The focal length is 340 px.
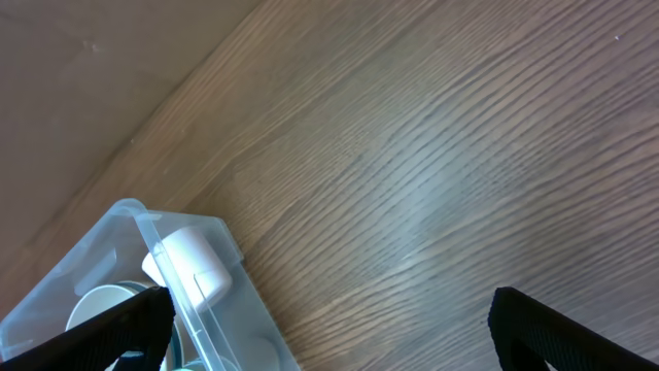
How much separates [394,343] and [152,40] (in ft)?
1.519

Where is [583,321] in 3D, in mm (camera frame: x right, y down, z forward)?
(226, 120, 291)

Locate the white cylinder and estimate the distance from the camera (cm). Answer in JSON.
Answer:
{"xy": [191, 262], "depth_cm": 36.7}

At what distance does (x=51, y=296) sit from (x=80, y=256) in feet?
0.281

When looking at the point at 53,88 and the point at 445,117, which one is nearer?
the point at 445,117

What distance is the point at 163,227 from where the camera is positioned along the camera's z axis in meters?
0.341

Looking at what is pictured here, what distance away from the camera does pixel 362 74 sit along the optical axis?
1.264 feet

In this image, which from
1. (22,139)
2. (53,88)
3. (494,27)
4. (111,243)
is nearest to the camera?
(494,27)

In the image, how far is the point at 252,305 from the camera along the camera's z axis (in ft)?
1.350

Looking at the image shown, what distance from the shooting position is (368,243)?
1.218ft

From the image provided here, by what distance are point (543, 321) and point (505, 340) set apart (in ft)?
0.063

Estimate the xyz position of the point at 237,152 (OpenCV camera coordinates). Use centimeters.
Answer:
(-12.0, -4.3, 44.9)

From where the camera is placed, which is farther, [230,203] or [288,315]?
[230,203]

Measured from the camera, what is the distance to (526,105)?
31.8cm

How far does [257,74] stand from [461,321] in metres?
0.378

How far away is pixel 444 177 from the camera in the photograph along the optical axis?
1.128 ft

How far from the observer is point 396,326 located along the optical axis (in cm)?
35.3

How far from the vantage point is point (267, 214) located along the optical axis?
0.425 metres

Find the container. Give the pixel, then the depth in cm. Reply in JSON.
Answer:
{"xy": [125, 223], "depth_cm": 35.1}
